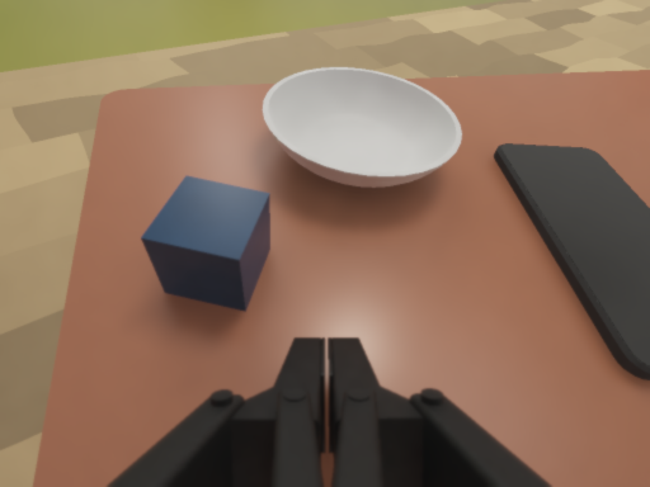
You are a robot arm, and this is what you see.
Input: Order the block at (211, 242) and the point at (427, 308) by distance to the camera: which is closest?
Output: the block at (211, 242)
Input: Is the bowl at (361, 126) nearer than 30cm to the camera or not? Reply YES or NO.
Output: YES
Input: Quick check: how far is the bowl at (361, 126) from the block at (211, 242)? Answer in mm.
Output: 149mm
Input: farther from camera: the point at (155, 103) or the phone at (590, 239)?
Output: the point at (155, 103)
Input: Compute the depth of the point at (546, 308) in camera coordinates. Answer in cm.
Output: 15.9cm
